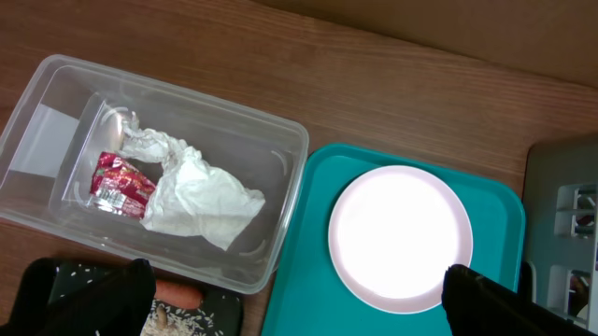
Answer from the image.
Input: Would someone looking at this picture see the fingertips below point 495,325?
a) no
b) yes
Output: a) no
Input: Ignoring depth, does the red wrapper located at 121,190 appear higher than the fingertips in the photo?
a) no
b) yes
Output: b) yes
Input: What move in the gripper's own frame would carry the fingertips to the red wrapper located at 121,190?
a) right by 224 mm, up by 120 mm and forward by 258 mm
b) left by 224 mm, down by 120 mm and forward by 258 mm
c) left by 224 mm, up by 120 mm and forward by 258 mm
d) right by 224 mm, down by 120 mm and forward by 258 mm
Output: b) left by 224 mm, down by 120 mm and forward by 258 mm
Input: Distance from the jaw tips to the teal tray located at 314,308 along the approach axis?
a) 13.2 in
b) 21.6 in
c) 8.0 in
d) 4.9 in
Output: c) 8.0 in
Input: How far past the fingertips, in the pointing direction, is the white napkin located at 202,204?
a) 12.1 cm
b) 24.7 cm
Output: b) 24.7 cm
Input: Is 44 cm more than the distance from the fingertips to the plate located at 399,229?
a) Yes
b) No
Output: a) Yes
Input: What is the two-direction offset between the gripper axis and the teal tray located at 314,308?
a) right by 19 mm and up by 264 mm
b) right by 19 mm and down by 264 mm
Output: b) right by 19 mm and down by 264 mm
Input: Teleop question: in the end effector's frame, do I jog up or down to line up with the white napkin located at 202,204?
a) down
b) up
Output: a) down
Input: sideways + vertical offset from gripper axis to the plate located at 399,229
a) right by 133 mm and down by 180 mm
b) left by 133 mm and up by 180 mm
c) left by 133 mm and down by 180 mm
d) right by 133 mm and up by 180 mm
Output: a) right by 133 mm and down by 180 mm
